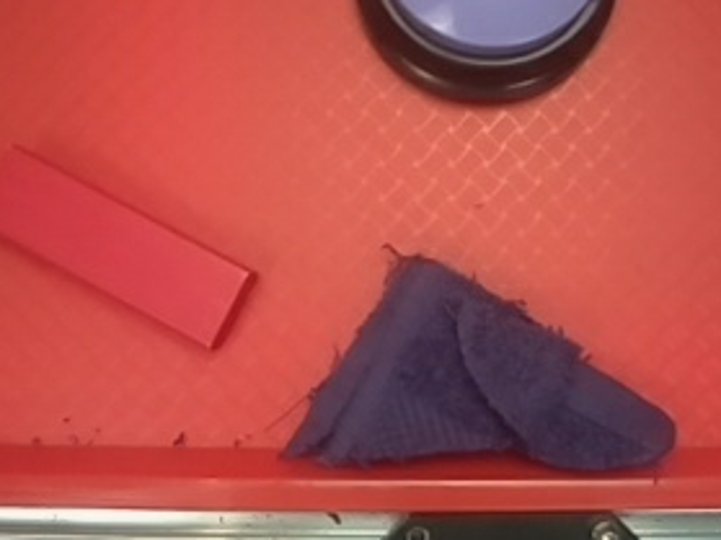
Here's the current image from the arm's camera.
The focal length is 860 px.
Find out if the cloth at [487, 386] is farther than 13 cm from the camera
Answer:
Yes.
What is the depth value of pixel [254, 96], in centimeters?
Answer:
Approx. 29.3 cm.
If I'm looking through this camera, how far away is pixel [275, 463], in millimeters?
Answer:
Approx. 276 mm.
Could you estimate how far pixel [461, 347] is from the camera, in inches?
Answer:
Approx. 10.4 in.
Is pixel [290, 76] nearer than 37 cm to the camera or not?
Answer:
Yes.
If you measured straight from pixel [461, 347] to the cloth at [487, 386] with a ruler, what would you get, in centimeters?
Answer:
Approx. 1.5 cm.
